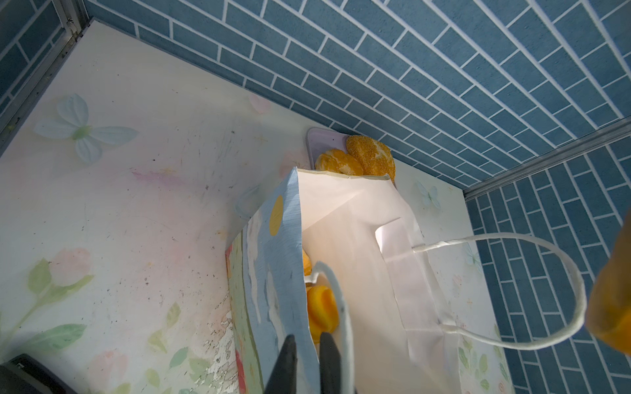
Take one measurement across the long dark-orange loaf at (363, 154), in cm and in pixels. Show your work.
True span ≈ 12.3 cm
Edge pixels: (347, 150), (394, 163)
Apparent span = √((394 - 347)² + (163 - 150)²) = 49 px
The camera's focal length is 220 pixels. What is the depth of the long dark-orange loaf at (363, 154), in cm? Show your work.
Depth = focal length × true span / apparent span = 220 × 12.3 / 49 = 55.2 cm
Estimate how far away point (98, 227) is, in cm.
30.4
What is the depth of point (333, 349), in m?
0.082
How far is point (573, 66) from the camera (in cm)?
45.3
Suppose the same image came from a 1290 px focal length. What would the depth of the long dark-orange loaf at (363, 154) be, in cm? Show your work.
Depth = focal length × true span / apparent span = 1290 × 12.3 / 49 = 323.8 cm
